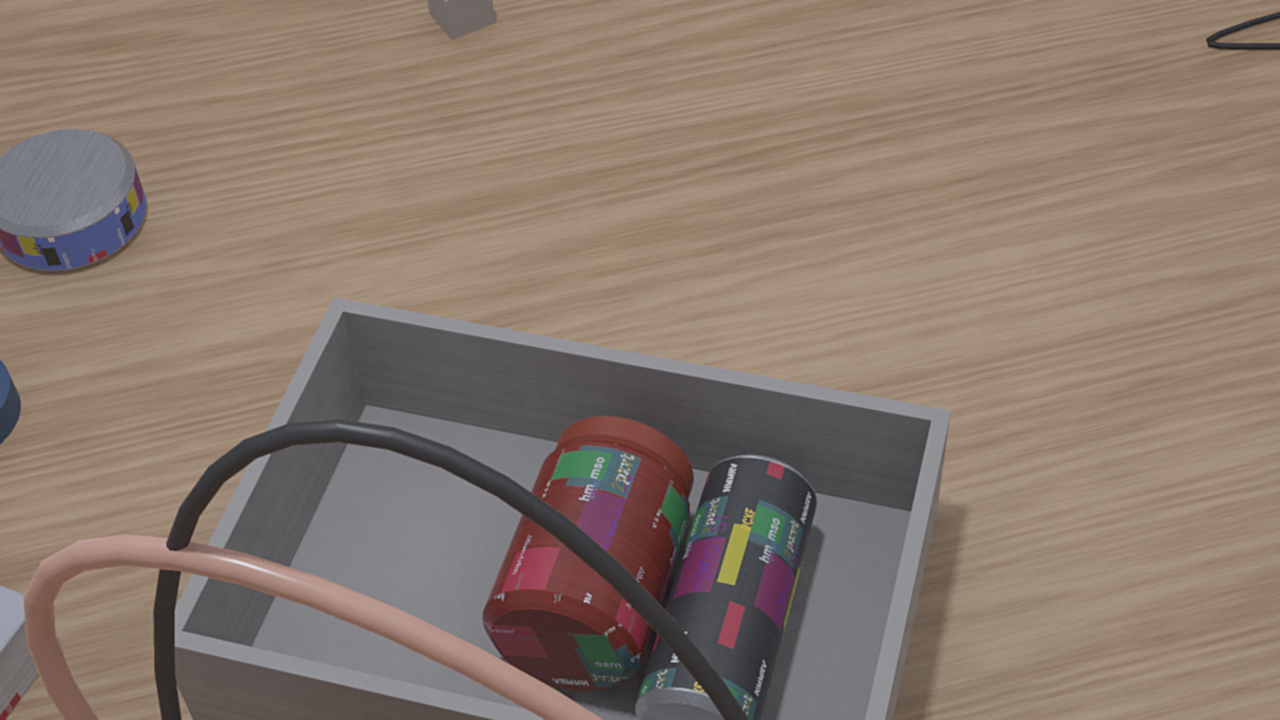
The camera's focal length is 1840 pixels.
the jar at pixel (559, 591) camera range = 77.2cm.
camera range gap the can at pixel (68, 199) over pixel (799, 689) = 17.8cm.
nearer the camera, pixel (544, 598) or pixel (1173, 135) = Pixel (544, 598).
pixel (955, 593) distance from viewpoint = 85.4cm.
viewer distance to pixel (394, 586) = 86.6cm.
